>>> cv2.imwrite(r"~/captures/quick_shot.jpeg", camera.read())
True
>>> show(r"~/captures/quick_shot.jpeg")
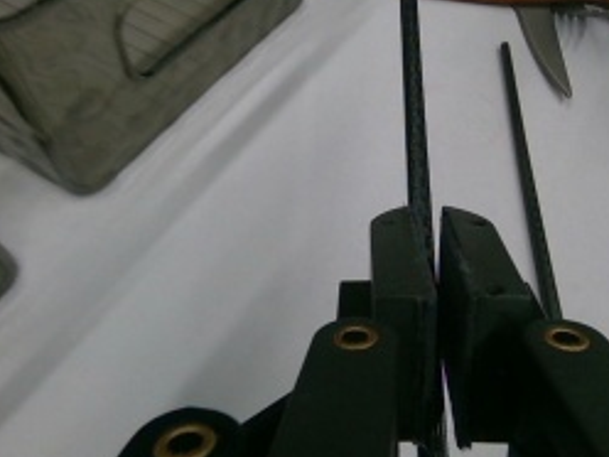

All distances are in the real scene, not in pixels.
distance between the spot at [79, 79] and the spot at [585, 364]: 164 millimetres
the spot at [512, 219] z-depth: 205 millimetres
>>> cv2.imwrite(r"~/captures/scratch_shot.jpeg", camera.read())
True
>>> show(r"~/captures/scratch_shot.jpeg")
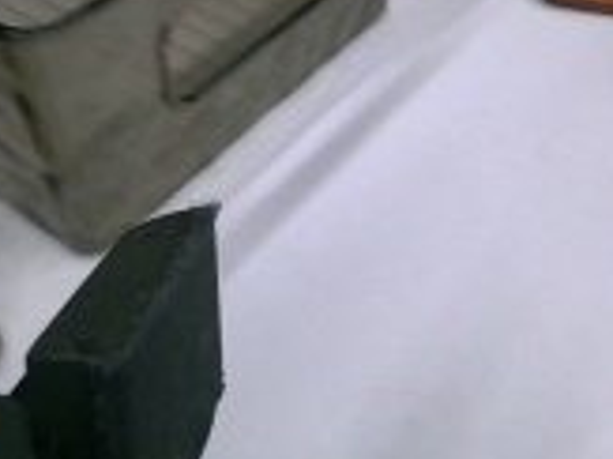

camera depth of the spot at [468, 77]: 280 millimetres
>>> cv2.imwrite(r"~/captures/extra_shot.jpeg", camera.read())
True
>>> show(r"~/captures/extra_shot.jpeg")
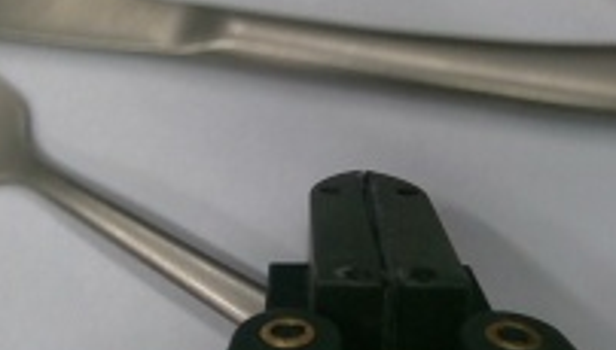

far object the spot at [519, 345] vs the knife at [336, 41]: the knife at [336, 41]
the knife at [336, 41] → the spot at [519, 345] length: 68 millimetres
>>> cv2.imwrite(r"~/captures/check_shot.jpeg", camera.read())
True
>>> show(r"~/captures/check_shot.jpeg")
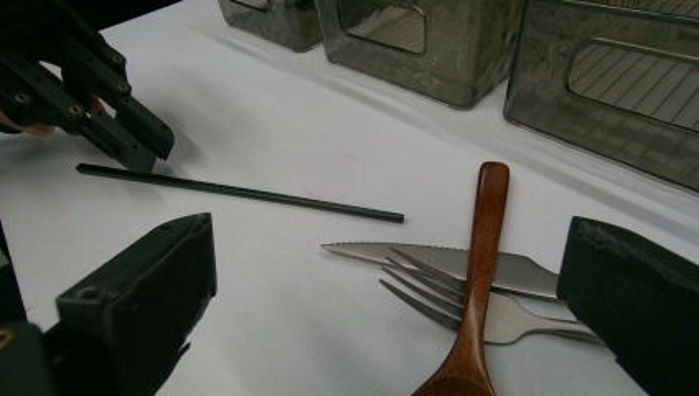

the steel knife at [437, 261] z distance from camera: 166 millimetres
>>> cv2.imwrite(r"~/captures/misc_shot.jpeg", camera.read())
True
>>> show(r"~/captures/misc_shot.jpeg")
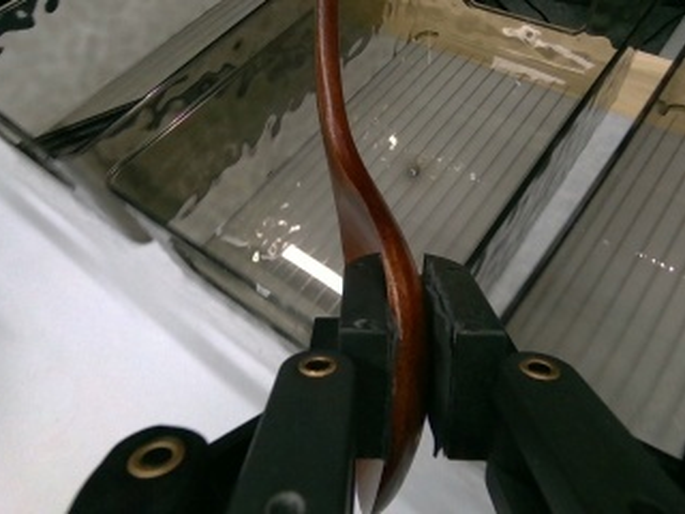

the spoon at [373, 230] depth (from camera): 100 millimetres
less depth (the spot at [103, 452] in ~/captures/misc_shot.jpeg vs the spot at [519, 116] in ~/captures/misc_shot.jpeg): the spot at [103, 452] in ~/captures/misc_shot.jpeg
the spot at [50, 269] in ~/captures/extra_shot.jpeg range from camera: 111 millimetres
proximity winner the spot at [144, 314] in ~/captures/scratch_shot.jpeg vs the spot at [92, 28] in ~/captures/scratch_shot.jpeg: the spot at [144, 314] in ~/captures/scratch_shot.jpeg
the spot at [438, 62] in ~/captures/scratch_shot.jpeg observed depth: 285 millimetres
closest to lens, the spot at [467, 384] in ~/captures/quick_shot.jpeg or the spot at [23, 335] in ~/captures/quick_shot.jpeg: the spot at [467, 384] in ~/captures/quick_shot.jpeg
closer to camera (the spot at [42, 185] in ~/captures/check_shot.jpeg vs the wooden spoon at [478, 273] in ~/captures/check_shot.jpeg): the wooden spoon at [478, 273] in ~/captures/check_shot.jpeg
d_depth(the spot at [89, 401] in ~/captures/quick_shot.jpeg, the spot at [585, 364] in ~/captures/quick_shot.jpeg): 109 millimetres
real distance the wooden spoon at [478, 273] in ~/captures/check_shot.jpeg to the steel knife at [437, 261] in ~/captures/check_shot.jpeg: 19 millimetres
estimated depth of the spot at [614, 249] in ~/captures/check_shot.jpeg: 68 millimetres
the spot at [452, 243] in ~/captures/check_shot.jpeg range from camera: 173 millimetres
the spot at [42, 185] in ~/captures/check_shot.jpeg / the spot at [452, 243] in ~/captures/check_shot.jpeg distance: 290 millimetres
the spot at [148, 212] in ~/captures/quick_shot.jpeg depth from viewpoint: 206 millimetres
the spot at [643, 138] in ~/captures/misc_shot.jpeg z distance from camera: 269 millimetres
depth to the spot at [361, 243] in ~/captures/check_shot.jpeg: 180 millimetres
